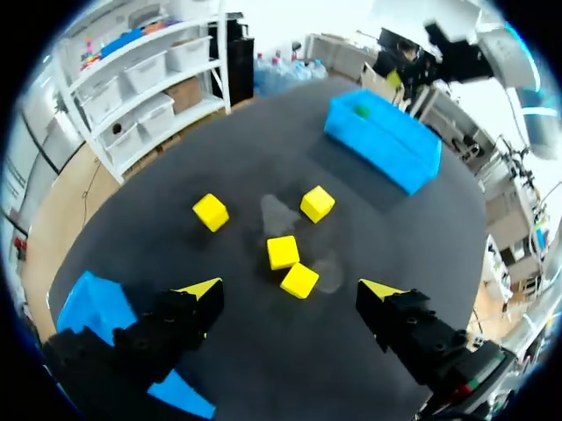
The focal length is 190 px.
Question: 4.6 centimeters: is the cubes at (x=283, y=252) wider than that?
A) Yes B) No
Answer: B) No

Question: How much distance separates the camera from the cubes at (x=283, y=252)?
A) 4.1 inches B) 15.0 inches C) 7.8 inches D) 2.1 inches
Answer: C) 7.8 inches

